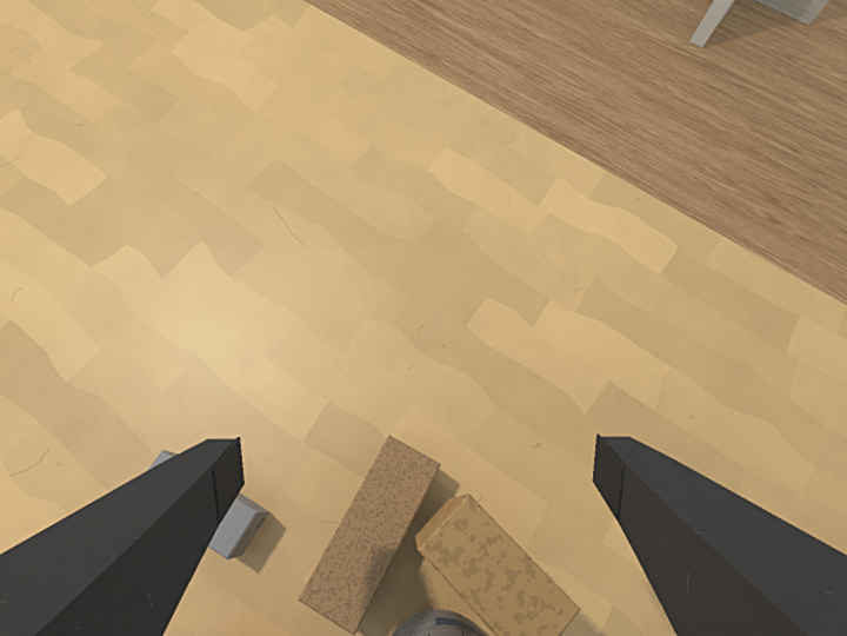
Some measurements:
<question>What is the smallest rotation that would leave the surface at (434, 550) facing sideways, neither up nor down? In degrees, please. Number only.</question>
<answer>90</answer>
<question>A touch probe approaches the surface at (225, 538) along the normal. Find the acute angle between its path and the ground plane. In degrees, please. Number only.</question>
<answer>90</answer>
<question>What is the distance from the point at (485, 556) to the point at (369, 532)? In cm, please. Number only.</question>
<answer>7.7</answer>
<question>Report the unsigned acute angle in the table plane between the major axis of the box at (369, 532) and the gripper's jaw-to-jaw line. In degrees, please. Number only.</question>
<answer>61</answer>
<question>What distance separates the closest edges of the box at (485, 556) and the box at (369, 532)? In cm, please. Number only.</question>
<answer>0.5</answer>
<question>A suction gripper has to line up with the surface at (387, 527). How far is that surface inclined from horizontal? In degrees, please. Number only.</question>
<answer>0</answer>
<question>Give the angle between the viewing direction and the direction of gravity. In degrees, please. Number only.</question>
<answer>21</answer>
